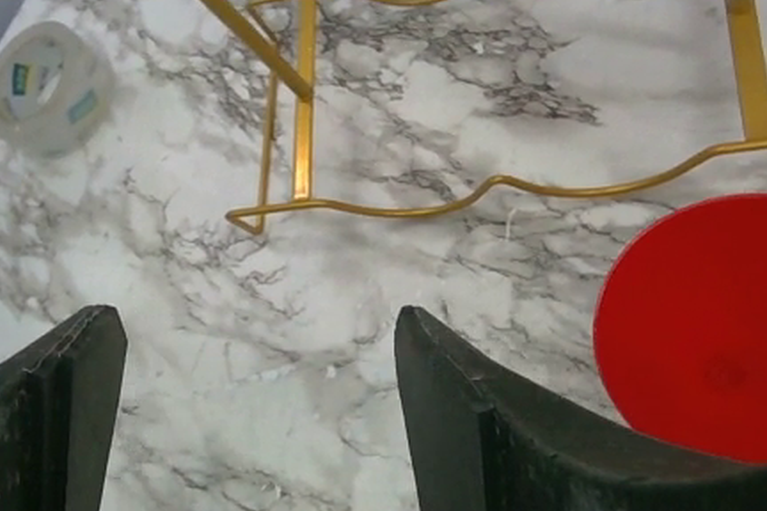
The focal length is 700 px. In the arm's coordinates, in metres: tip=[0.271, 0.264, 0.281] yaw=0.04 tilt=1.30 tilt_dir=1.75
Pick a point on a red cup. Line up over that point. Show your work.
Red cup: pixel (680, 291)
Spot straight below the gripper: (502, 440)
Error right in the picture ≈ 0.089 m
Error up in the picture ≈ 0.031 m
Picture right, in the arm's axes = (cos(yaw), sin(yaw)) = (cos(0.04), sin(0.04)) = (0.999, 0.040)
Picture up, in the arm's axes = (-sin(yaw), cos(yaw)) = (-0.040, 0.999)
Move = error right · picture right + error up · picture up = 0.089 · (0.999, 0.040) + 0.031 · (-0.040, 0.999) = (0.088, 0.035) m
Target = tip + move = (0.271, 0.264) + (0.088, 0.035) = (0.359, 0.299) m
Distance to move = √(0.088² + 0.035²) = 0.095 m
Lined up before the move (within 0.02 m)? 0.095 ≥ 0.02, so no
